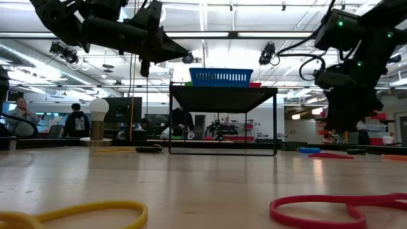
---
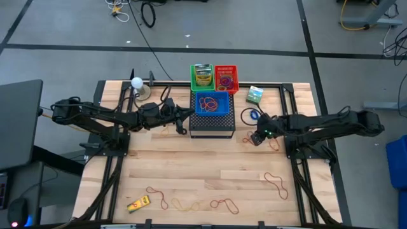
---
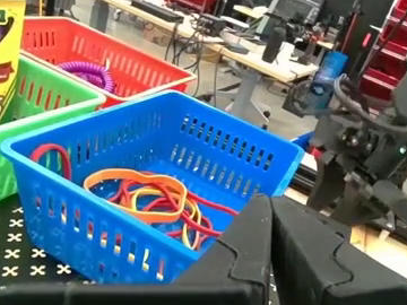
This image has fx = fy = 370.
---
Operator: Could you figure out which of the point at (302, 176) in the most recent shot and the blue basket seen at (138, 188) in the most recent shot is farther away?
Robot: point at (302, 176) in the most recent shot
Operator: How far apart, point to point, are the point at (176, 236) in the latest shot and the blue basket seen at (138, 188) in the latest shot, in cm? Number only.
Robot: 4.7
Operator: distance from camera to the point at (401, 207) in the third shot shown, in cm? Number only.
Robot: 33.8
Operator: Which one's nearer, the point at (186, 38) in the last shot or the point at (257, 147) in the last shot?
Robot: point at (257, 147) in the last shot
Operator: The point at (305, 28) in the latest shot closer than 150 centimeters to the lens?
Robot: No.
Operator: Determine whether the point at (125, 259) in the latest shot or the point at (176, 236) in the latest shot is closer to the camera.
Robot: point at (125, 259) in the latest shot
